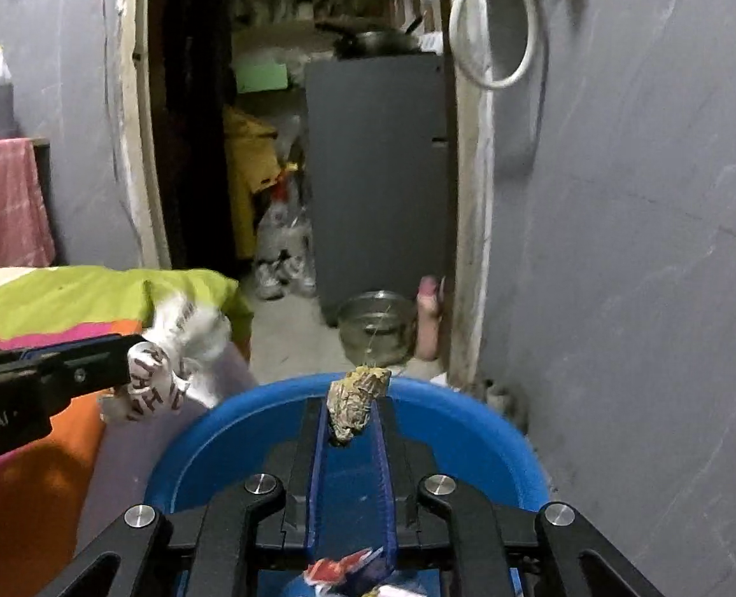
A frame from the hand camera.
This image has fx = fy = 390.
- pixel (308,100) behind pixel (644,93) (depth) (millimeters): 613
- pixel (59,543) depth estimate (millimeters): 112
- depth excess of pixel (359,87) over pixel (442,541) (millimeters): 931
- pixel (374,396) depth (from camera) (millimeters): 122
- depth of pixel (514,126) (millimeters): 718
